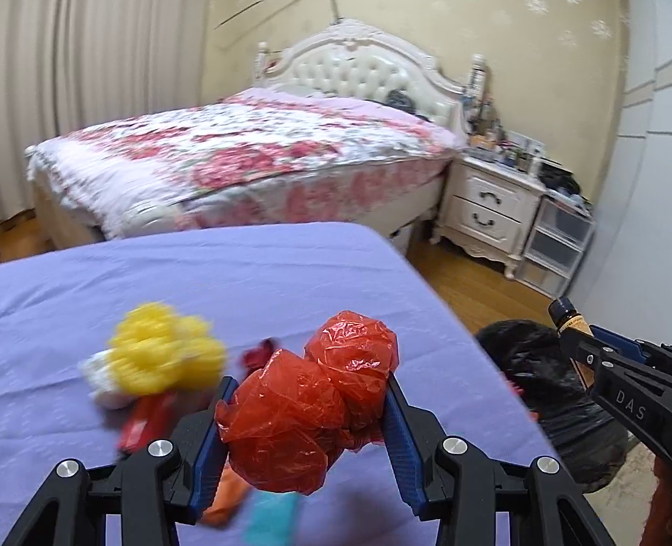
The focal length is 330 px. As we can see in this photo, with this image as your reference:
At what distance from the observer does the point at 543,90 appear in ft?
4.929

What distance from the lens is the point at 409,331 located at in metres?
0.274

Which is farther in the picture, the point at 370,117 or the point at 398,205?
the point at 370,117

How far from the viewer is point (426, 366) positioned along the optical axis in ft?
0.798

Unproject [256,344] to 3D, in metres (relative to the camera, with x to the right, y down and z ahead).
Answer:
(-0.060, 0.054, 0.242)

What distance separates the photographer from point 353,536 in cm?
13.2

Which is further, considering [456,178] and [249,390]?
[456,178]

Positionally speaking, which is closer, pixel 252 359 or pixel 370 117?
pixel 252 359

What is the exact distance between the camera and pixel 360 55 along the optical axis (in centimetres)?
197.2

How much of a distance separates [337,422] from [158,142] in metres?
1.001

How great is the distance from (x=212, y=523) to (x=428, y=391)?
168mm

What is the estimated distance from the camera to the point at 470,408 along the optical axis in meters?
0.212

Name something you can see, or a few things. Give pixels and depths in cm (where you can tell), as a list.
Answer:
- white wad [103, 387]: 15.4 cm
- black bin [555, 414]: 37.4 cm
- purple-covered table [32, 328]: 20.6 cm
- red tube [146, 418]: 15.2 cm
- crumpled red plastic bag [302, 418]: 8.4 cm
- yellow foam net [162, 354]

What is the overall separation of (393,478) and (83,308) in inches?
11.70

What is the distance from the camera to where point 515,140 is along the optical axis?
1.718m

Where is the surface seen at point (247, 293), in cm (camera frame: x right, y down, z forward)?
(-8.0, 1.8, 29.3)

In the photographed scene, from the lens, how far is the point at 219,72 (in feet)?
8.978

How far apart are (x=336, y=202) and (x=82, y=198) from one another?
0.646 meters
